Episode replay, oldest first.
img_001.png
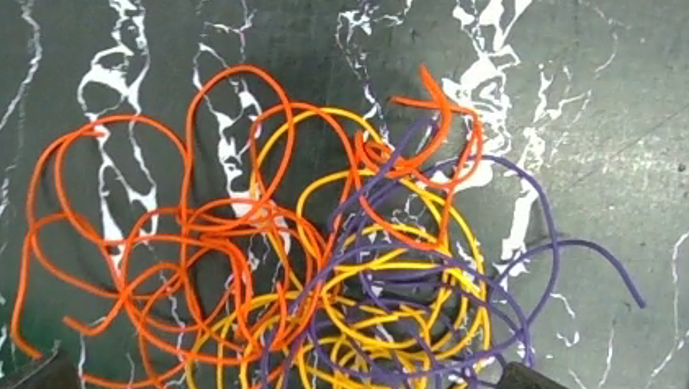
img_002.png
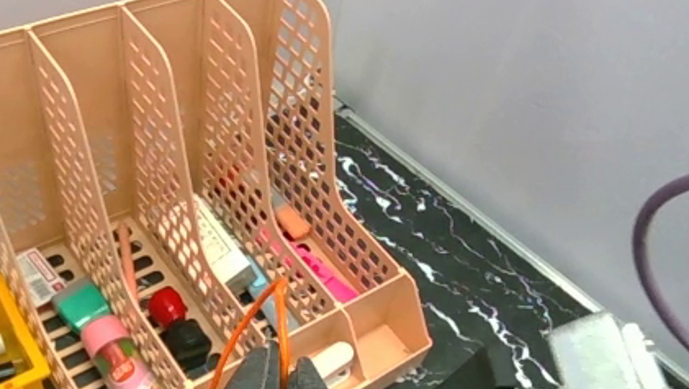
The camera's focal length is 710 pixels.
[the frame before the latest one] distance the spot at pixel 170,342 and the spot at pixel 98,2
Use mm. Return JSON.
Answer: {"result_mm": 139}
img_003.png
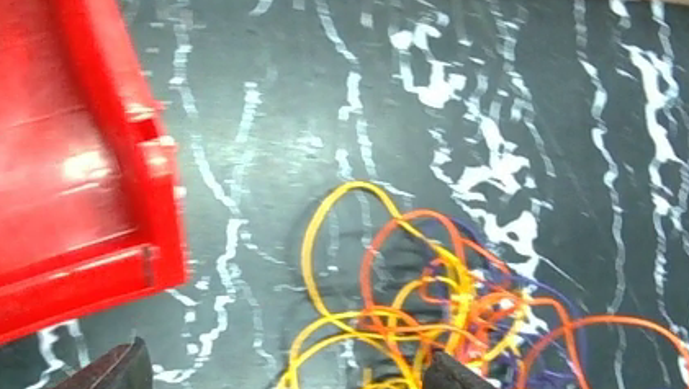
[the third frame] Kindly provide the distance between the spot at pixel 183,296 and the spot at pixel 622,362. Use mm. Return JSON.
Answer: {"result_mm": 238}
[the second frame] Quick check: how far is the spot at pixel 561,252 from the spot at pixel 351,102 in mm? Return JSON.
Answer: {"result_mm": 360}
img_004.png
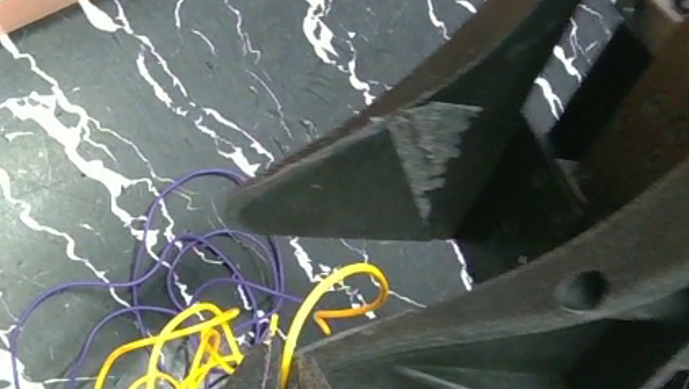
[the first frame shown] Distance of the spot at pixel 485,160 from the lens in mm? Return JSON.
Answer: {"result_mm": 274}
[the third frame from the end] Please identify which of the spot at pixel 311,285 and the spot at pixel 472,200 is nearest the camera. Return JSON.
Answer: {"result": "spot at pixel 311,285"}
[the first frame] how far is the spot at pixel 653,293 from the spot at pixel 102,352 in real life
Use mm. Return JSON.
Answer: {"result_mm": 224}
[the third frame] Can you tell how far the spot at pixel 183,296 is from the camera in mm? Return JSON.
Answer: {"result_mm": 307}
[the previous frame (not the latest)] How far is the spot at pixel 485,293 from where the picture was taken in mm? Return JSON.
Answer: {"result_mm": 357}
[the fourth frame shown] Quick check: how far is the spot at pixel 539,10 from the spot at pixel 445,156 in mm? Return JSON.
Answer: {"result_mm": 46}
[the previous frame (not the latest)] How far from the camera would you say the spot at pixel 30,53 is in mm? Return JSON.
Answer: {"result_mm": 291}
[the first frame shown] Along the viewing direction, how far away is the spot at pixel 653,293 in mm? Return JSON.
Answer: {"result_mm": 274}
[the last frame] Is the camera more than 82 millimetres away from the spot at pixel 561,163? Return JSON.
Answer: {"result": true}
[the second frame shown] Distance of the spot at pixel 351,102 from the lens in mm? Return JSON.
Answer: {"result_mm": 1033}
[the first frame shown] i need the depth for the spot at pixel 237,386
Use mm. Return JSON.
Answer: {"result_mm": 289}
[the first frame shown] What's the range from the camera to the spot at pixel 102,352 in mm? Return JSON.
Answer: {"result_mm": 293}
